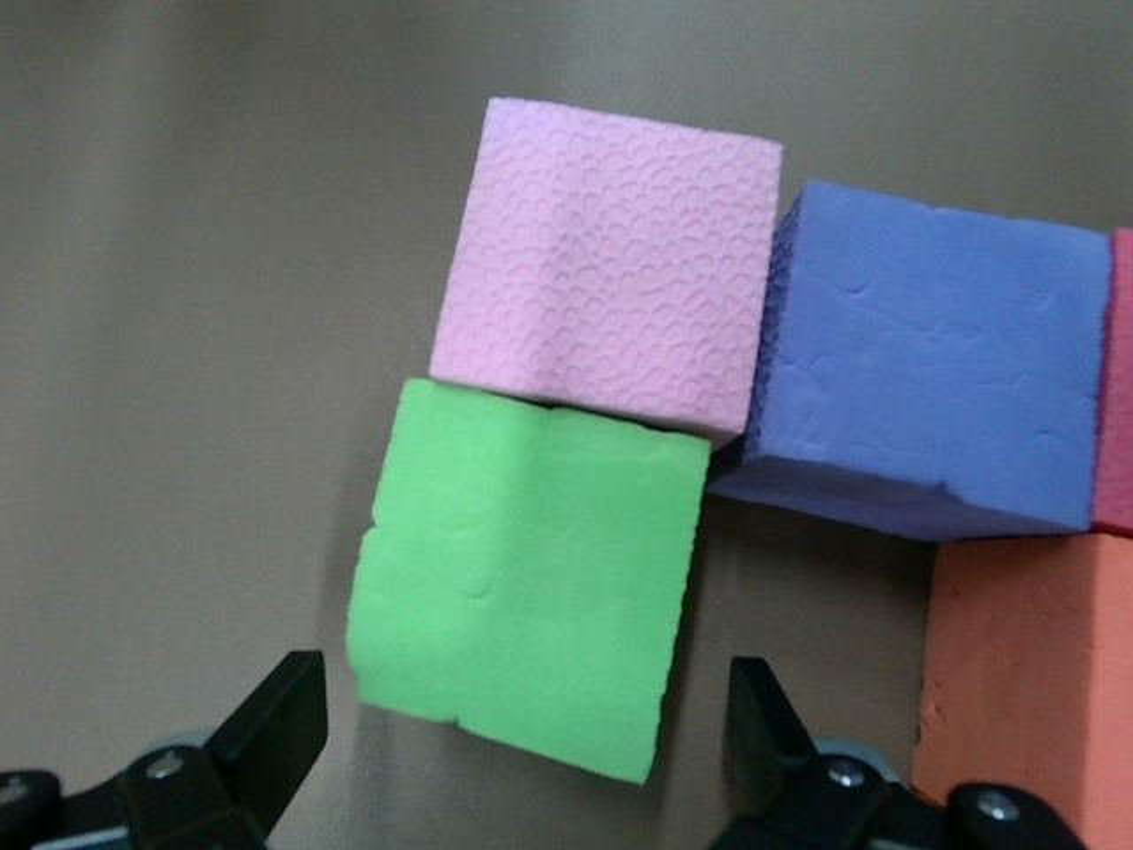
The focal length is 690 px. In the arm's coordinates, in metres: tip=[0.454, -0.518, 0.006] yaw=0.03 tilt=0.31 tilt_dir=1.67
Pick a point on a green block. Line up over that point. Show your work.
Green block: at (521, 576)
Spot straight below the gripper: (529, 692)
Error right in the image ~ 0.003 m
Error up in the image ~ 0.026 m
Image right, in the arm's axes = (cos(yaw), sin(yaw)) = (cos(0.03), sin(0.03)) = (1.000, 0.030)
Image up, in the arm's axes = (-sin(yaw), cos(yaw)) = (-0.030, 1.000)
Move = error right * image right + error up * image up = 0.003 * (1.000, 0.030) + 0.026 * (-0.030, 1.000) = (0.002, 0.026) m
Goal = tip + move = (0.454, -0.518) + (0.002, 0.026) = (0.456, -0.492) m
Length of the move = sqrt(0.002**2 + 0.026**2) = 0.026 m
Already lined up (within 0.02 m)? 0.026 >= 0.02, so no
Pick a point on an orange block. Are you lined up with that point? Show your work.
Orange block: at (1029, 650)
Spot straight below the gripper: (529, 692)
Error right in the image ~ 0.101 m
Error up in the image ~ 0.010 m
Image right, in the arm's axes = (cos(yaw), sin(yaw)) = (cos(0.03), sin(0.03)) = (1.000, 0.030)
Image up, in the arm's axes = (-sin(yaw), cos(yaw)) = (-0.030, 1.000)
Move = error right * image right + error up * image up = 0.101 * (1.000, 0.030) + 0.010 * (-0.030, 1.000) = (0.101, 0.013) m
Goal = tip + move = (0.454, -0.518) + (0.101, 0.013) = (0.555, -0.505) m
Length of the move = sqrt(0.101**2 + 0.013**2) = 0.102 m
Lined up (within 0.02 m)? 0.102 >= 0.02, so no
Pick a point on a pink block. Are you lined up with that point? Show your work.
Pink block: at (608, 282)
Spot straight below the gripper: (529, 692)
Error right in the image ~ 0.019 m
Error up in the image ~ 0.080 m
Image right, in the arm's axes = (cos(yaw), sin(yaw)) = (cos(0.03), sin(0.03)) = (1.000, 0.030)
Image up, in the arm's axes = (-sin(yaw), cos(yaw)) = (-0.030, 1.000)
Move = error right * image right + error up * image up = 0.019 * (1.000, 0.030) + 0.080 * (-0.030, 1.000) = (0.017, 0.081) m
Goal = tip + move = (0.454, -0.518) + (0.017, 0.081) = (0.471, -0.437) m
Length of the move = sqrt(0.017**2 + 0.081**2) = 0.083 m
Lined up (within 0.02 m)? 0.083 >= 0.02, so no
